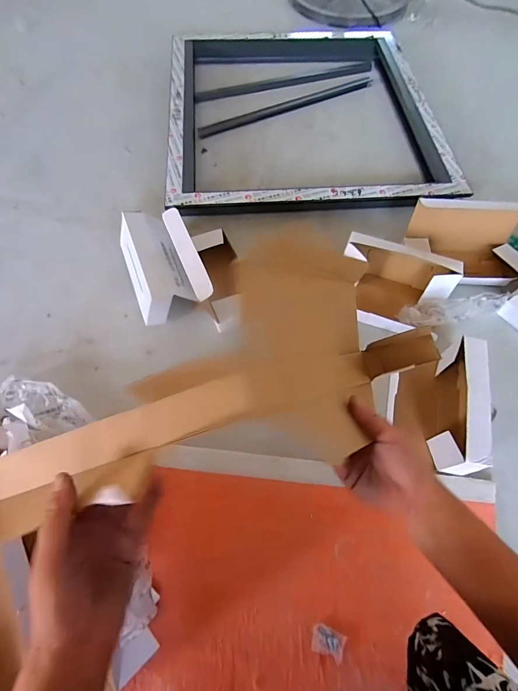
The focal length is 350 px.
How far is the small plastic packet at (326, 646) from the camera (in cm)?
48.2
